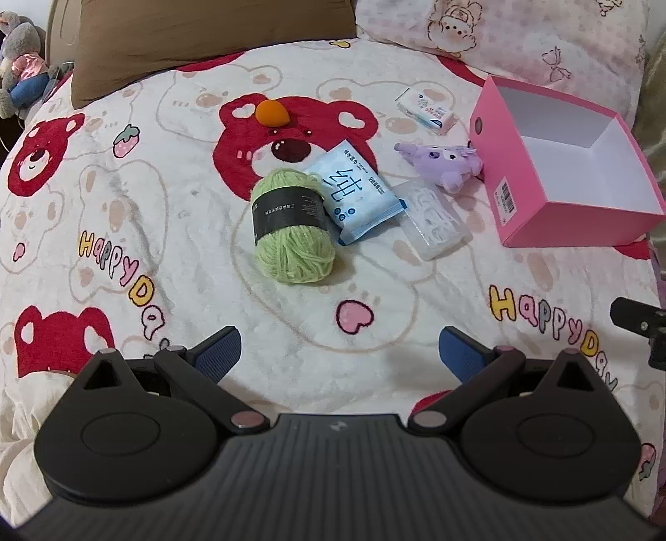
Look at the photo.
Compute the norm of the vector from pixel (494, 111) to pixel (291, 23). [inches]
15.3 in
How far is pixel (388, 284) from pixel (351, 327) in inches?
2.4 in
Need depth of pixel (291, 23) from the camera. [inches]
17.4 in
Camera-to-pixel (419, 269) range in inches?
13.1 in
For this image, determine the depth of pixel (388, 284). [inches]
12.7 in
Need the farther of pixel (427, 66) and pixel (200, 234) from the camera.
pixel (427, 66)
